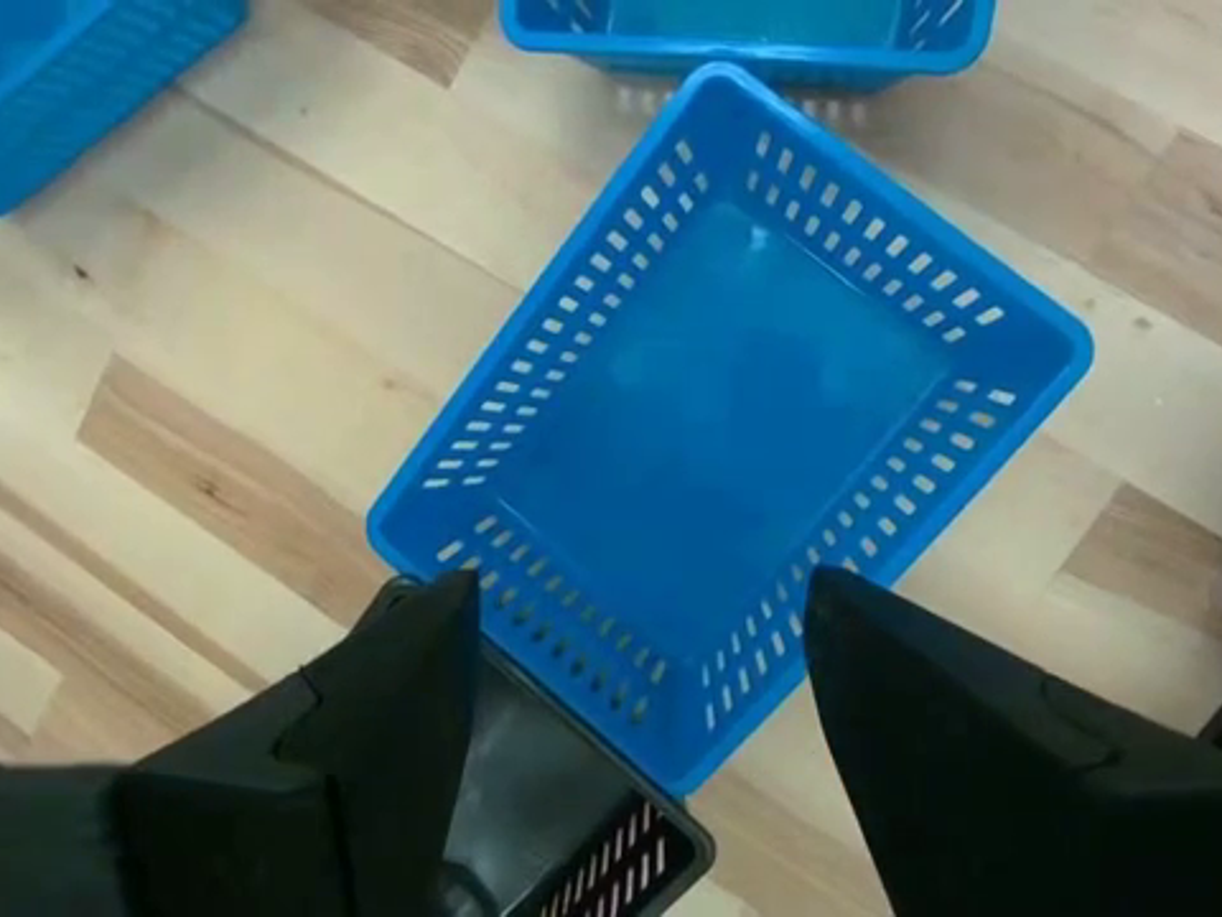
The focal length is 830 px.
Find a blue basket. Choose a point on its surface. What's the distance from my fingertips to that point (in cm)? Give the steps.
Where the fingertips would meet: at (649, 602), depth: about 10.9 cm
Blue basket: at (772, 370), depth: about 25.4 cm
Ahead = object depth - fingertip depth = 25.4 - 10.9 = 14.5 cm
Right of the fingertips: about 5.2 cm
Down from the fingertips: about -4.6 cm
Total distance = sqrt(ahead^2 + right^2 + down^2) = sqrt(14.5^2 + 5.2^2 + (-4.6)^2) = 16.1 cm
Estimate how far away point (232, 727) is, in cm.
6.4
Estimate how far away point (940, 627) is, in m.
0.085
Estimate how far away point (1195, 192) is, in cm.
22.5
